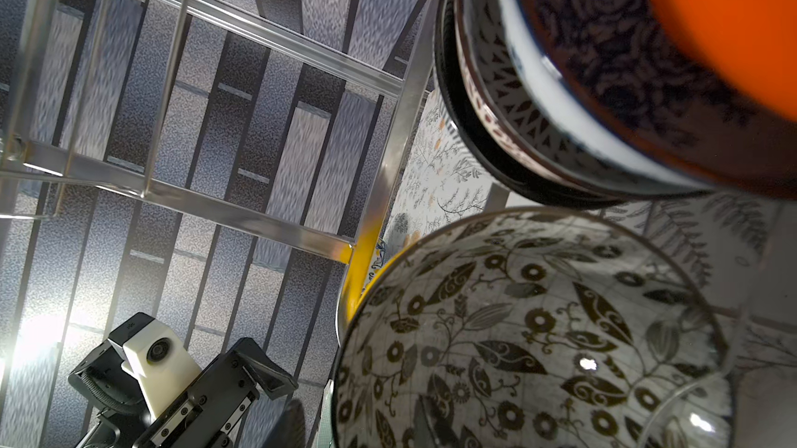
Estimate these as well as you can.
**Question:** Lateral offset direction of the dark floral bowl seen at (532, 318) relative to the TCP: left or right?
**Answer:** right

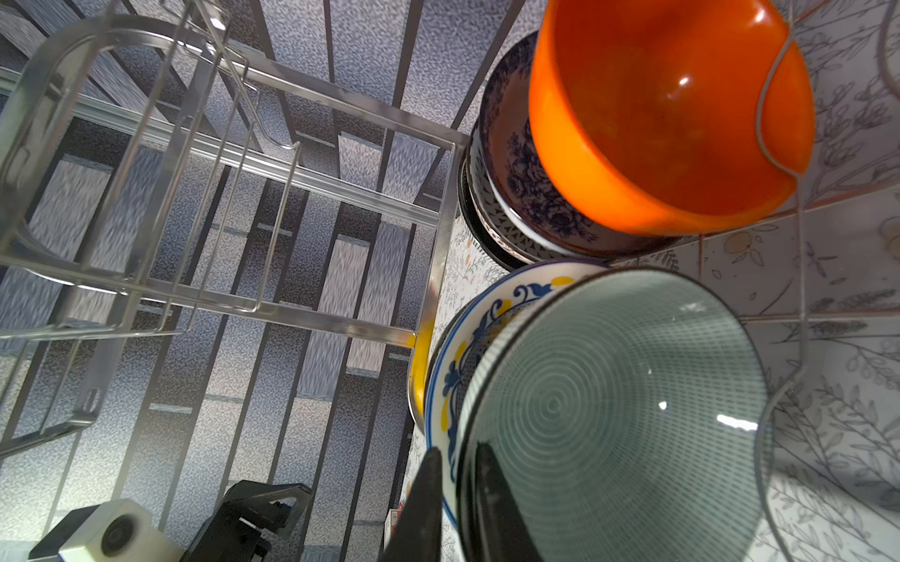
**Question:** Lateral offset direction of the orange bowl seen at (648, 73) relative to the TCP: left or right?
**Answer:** right

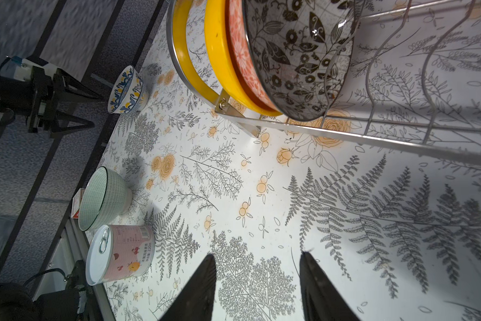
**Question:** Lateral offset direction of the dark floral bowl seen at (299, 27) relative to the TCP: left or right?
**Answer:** right

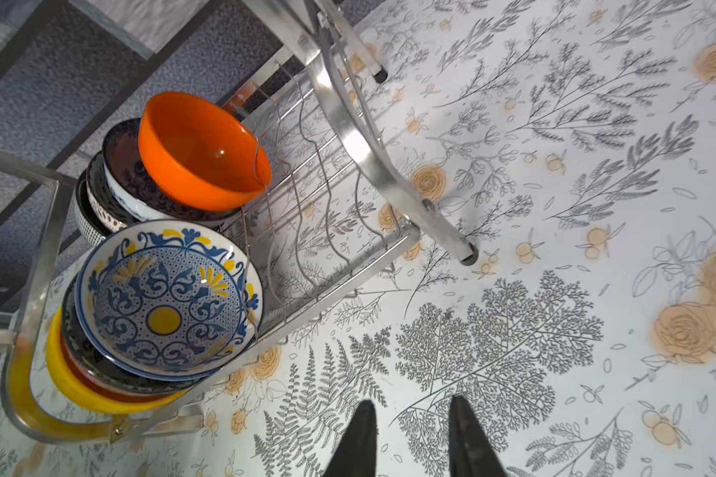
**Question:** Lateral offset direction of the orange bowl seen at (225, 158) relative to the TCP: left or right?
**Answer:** left

